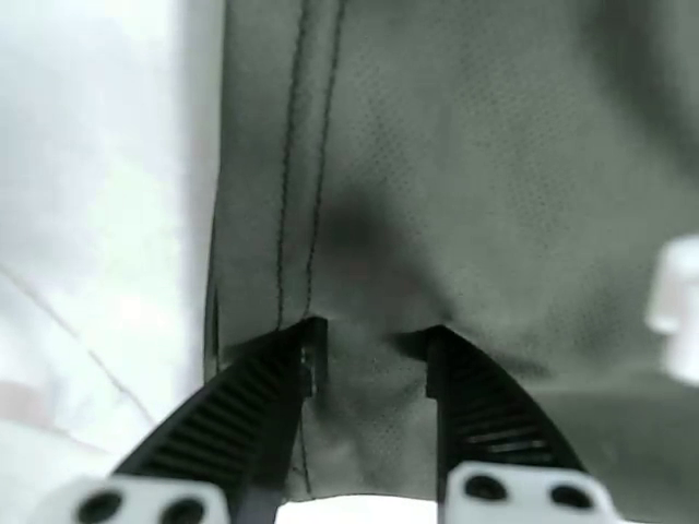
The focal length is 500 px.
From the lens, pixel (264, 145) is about 9.9 cm away.
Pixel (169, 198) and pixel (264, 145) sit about 2.8 cm from each other.
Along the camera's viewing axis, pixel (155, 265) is 12.2 cm out.
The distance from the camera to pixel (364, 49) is 9.1 cm.
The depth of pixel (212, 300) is 12.2 cm.
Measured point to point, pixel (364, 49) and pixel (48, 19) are 5.8 cm apart.
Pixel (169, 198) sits 11.2 cm from the camera.
